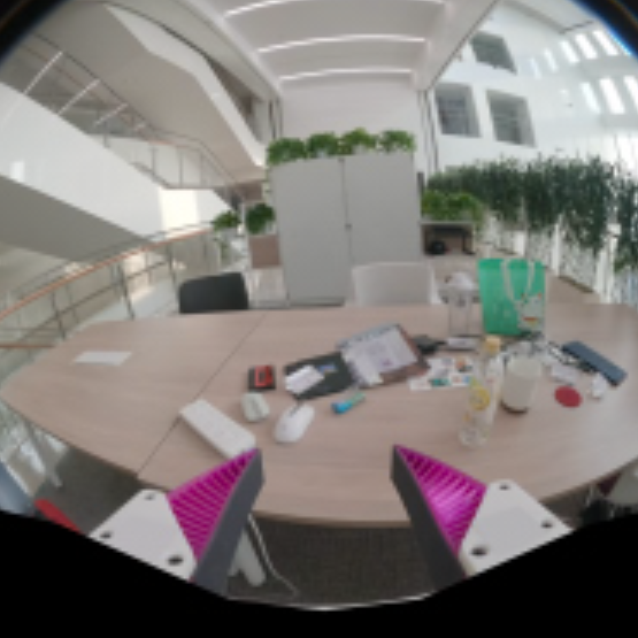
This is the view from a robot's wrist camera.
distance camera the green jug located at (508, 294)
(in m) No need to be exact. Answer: ~0.86 m
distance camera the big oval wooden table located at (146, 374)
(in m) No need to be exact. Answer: ~0.96 m
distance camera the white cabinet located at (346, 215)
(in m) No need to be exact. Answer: ~3.17 m
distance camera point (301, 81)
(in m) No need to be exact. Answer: ~6.90 m
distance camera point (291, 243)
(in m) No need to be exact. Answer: ~3.34 m
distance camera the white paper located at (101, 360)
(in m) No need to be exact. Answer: ~1.12 m
